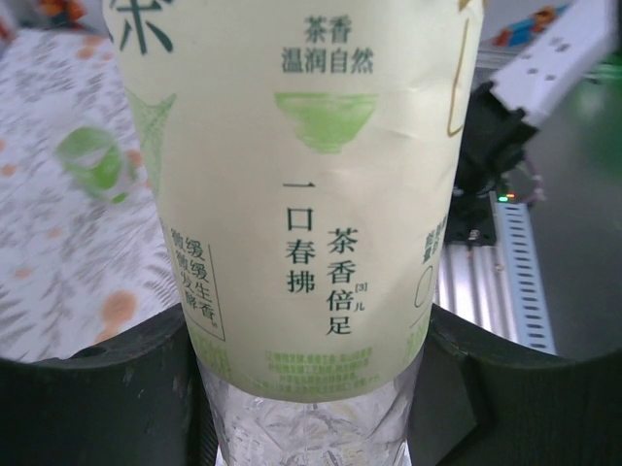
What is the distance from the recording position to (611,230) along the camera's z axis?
51.4cm

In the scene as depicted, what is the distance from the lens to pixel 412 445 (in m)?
0.103

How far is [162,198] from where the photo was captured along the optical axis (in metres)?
0.067

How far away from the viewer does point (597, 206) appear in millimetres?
533

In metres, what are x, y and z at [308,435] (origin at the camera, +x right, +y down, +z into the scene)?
(0.000, 0.046, 0.087)

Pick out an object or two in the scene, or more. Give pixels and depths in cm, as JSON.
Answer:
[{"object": "pale bottle", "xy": [311, 195], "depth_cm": 5.7}, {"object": "green bottle", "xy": [92, 159], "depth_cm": 42.2}]

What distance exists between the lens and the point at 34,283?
44.7 cm

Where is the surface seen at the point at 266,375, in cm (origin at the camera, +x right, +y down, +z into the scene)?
(-0.8, 2.8, 7.5)

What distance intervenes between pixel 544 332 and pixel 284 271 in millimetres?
485

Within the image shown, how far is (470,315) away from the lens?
1.472ft

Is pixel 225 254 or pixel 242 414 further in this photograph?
pixel 242 414

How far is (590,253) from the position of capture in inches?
19.57

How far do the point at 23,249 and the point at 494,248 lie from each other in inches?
23.40

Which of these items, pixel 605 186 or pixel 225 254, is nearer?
pixel 225 254

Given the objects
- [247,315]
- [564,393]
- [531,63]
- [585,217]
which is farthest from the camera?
[585,217]

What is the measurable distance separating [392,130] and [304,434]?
70mm

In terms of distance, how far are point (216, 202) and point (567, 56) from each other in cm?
42.6

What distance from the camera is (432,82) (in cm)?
5.5
